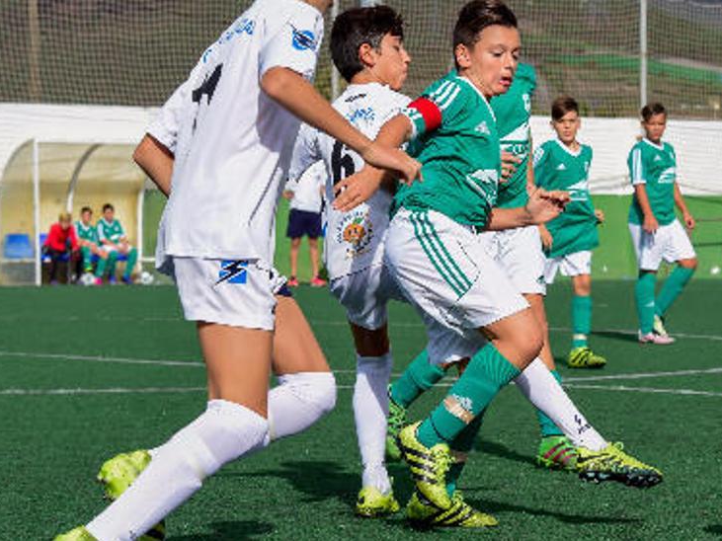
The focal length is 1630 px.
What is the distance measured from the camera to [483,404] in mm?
4919

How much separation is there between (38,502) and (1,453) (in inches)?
52.6

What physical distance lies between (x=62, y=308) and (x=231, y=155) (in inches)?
573

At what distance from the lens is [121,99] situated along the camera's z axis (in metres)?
30.0

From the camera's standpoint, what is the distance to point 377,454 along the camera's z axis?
5.42 metres

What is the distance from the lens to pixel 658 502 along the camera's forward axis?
5.42 meters

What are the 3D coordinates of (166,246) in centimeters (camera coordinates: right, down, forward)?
(-49, -6, 415)

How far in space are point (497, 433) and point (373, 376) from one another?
5.99ft

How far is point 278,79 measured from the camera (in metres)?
3.90

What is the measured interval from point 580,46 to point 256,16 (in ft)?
102

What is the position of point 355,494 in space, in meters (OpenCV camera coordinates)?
(-0.02, 0.79, 5.76)

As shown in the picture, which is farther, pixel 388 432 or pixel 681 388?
pixel 681 388

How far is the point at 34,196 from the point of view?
26.6 m

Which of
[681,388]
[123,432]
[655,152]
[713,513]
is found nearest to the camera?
[713,513]

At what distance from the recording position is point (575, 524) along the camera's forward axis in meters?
5.02

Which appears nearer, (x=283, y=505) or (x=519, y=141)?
(x=283, y=505)

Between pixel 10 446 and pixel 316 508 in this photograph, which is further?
pixel 10 446

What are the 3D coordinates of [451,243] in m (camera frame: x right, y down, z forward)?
(0.28, -0.08, 5.01)

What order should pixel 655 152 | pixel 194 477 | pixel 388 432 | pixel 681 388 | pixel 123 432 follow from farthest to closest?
pixel 655 152
pixel 681 388
pixel 123 432
pixel 388 432
pixel 194 477

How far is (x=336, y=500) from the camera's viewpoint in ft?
18.4

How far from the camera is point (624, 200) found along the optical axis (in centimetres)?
3042

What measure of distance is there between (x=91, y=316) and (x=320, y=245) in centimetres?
1248

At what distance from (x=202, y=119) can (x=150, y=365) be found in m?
7.18
